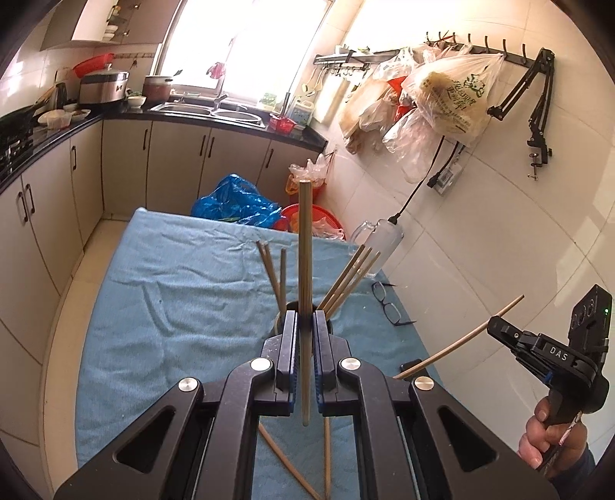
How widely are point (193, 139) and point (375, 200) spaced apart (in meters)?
1.057

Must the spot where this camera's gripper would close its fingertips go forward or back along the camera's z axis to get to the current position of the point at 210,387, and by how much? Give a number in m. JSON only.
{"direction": "back", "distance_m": 0.063}

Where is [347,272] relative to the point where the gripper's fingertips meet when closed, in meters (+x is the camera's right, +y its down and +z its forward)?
(0.061, -0.011, 0.208)

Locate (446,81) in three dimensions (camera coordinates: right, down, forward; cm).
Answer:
(35.8, -44.8, 39.8)

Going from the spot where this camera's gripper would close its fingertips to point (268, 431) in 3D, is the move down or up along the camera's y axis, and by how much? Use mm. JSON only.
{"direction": "down", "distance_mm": 212}

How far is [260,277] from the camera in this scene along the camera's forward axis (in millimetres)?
491

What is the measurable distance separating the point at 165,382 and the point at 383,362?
404 millimetres

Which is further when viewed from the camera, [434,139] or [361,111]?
[361,111]

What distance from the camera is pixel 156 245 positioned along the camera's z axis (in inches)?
16.80

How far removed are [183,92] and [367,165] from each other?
153.6cm

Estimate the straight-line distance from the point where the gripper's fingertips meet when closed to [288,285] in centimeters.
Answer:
36.9

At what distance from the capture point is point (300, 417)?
0.979 feet

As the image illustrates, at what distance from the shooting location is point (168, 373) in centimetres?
26.7

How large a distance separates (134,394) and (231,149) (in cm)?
133.8

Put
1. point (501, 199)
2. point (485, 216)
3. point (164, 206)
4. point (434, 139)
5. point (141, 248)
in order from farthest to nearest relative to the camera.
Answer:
point (164, 206) > point (434, 139) > point (485, 216) > point (501, 199) > point (141, 248)

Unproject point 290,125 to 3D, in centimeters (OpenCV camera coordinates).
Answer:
(-10.1, -83.3, 134.3)

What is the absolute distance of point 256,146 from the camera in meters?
1.285

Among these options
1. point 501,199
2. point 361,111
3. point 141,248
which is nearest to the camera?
point 141,248

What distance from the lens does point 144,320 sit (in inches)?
12.08

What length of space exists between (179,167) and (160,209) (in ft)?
1.098

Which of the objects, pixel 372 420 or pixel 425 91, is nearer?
pixel 372 420

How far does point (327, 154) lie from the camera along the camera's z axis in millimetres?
1347

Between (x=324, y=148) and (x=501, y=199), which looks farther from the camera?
(x=324, y=148)

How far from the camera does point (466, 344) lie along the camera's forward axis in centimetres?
52.0

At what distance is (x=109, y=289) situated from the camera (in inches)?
12.06

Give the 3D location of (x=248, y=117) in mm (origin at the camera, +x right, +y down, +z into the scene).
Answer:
(-389, -942, 1370)

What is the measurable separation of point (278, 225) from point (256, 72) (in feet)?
4.759
